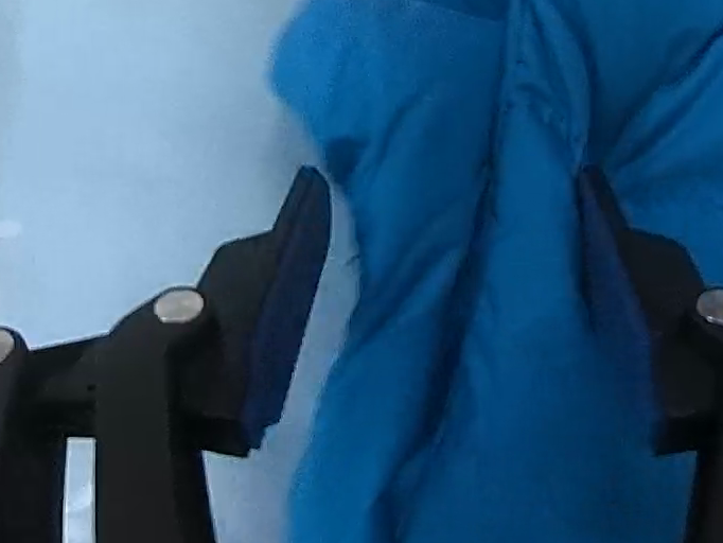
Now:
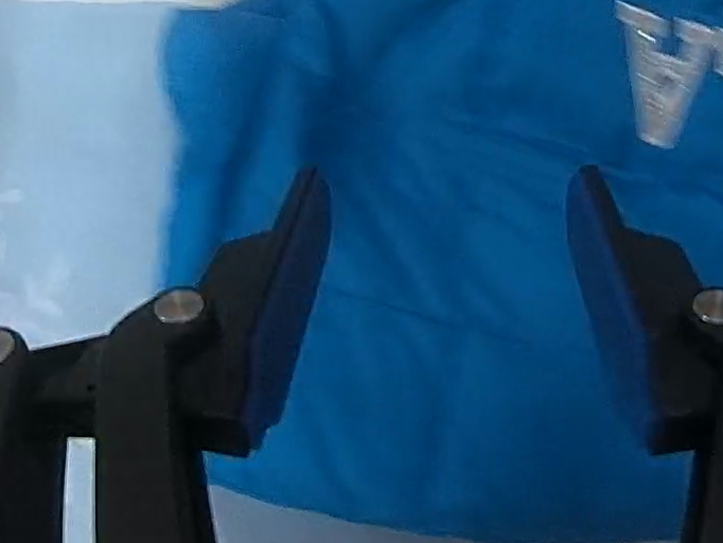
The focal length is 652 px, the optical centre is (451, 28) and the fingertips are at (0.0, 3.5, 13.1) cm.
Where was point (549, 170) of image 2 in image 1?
out of view
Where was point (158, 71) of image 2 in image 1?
[265, 69]
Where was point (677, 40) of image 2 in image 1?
out of view
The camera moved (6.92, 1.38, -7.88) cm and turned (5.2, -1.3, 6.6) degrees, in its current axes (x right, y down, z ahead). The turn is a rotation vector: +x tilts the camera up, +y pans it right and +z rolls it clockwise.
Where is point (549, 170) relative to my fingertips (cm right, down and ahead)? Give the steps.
Match in image 1: out of view, so can't triangulate
Depth ≈ 19.4 cm
Right of the camera = (x − centre x) × depth ÷ focal length = (549 − 451) × 19.4 ÷ 652 = 2.9 cm
Down from the camera = (y − centre y) × depth ÷ focal length = (170 − 28) × 19.4 ÷ 652 = 4.2 cm
From the fingertips = (right, down, depth) − fingertips = (2.9, 4.2, 19.4) − (0.0, 3.5, 13.1) = (2.9, 0.7, 6.3) cm
Between the fingers? no
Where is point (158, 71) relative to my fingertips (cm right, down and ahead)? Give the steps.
Match in image 1: (265, 69)
Lens distortion: too large to triangulate
Depth ≈ 24.4 cm
Right of the camera ≈ -11.8 cm
Down from the camera ≈ 1.7 cm
From the fingertips = (right, down, depth) − fingertips = (-11.8, 1.7, 24.4) − (0.0, 3.5, 13.1) = (-11.8, -1.8, 11.3) cm
Between the fingers? no
